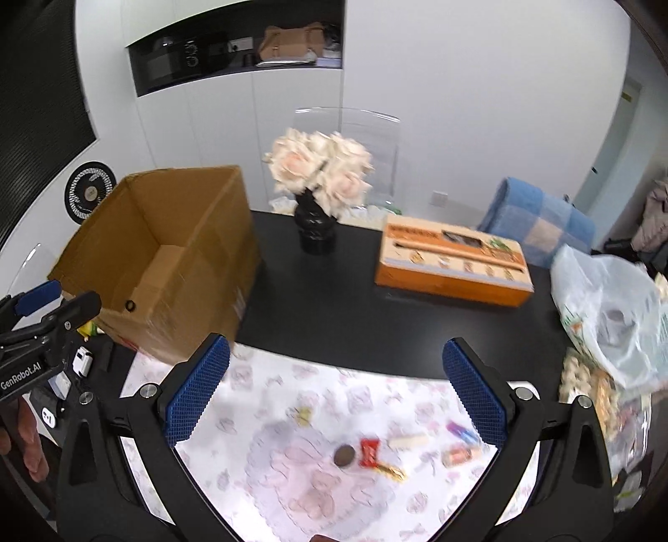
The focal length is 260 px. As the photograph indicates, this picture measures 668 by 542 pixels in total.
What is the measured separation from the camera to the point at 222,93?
3.228ft

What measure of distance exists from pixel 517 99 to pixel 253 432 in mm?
1440

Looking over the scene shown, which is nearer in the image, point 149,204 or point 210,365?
point 210,365

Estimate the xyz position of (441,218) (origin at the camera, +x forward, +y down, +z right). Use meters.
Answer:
(1.377, -0.264, 0.617)

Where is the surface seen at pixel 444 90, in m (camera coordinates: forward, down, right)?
(0.843, -0.742, 0.471)

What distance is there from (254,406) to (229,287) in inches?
7.52

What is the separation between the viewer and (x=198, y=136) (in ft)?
3.882

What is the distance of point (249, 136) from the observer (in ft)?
3.861

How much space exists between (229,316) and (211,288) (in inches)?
3.05

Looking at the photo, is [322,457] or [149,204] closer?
[322,457]

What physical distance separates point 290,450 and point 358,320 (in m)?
0.251

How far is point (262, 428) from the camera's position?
0.323 metres

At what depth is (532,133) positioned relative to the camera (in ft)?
2.791

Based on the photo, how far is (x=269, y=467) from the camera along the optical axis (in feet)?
0.931

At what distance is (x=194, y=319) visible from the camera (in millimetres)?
273

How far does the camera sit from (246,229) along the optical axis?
1.340 ft

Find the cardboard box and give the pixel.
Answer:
[175,259]

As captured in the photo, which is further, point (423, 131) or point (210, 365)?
point (423, 131)
